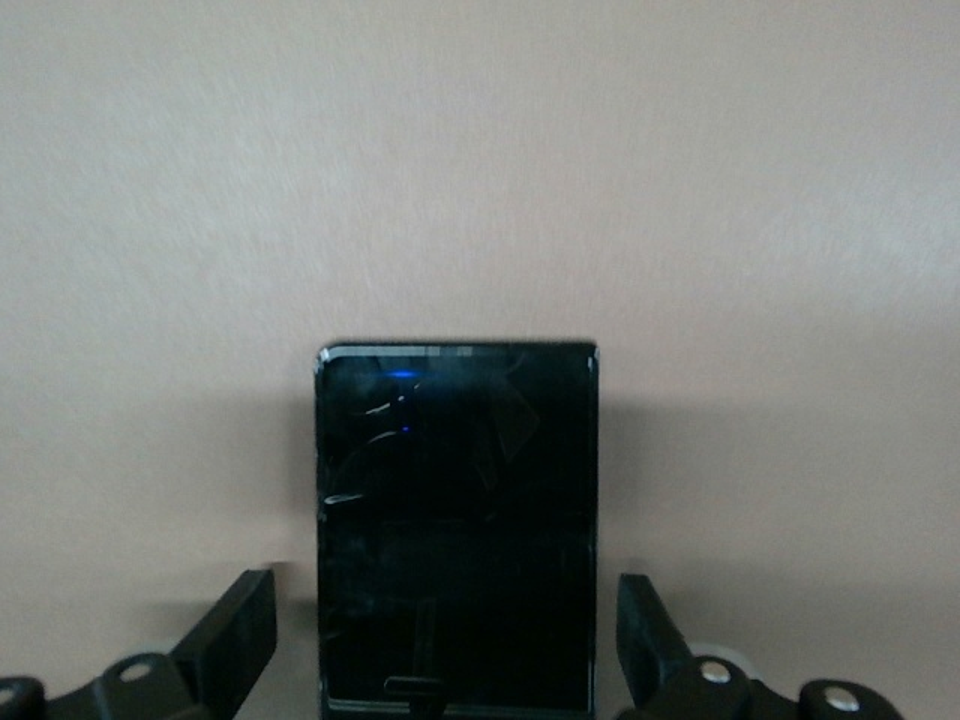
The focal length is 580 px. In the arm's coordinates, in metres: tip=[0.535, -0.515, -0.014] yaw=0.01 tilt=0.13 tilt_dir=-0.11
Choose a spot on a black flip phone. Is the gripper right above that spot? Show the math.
Black flip phone: pixel (458, 446)
Spot straight below the gripper: (448, 586)
Error right in the picture ≈ 0.002 m
Error up in the picture ≈ 0.045 m
Picture right, in the arm's axes = (cos(yaw), sin(yaw)) = (cos(0.01), sin(0.01)) = (1.000, 0.010)
Picture up, in the arm's axes = (-sin(yaw), cos(yaw)) = (-0.010, 1.000)
Move = error right × picture right + error up × picture up = 0.002 × (1.000, 0.010) + 0.045 × (-0.010, 1.000) = (0.002, 0.045) m
Goal = tip + move = (0.535, -0.515) + (0.002, 0.045) = (0.537, -0.470) m
Distance to move = √(0.002² + 0.045²) = 0.045 m
Lined up (within 0.02 m)? 0.045 ≥ 0.02, so no
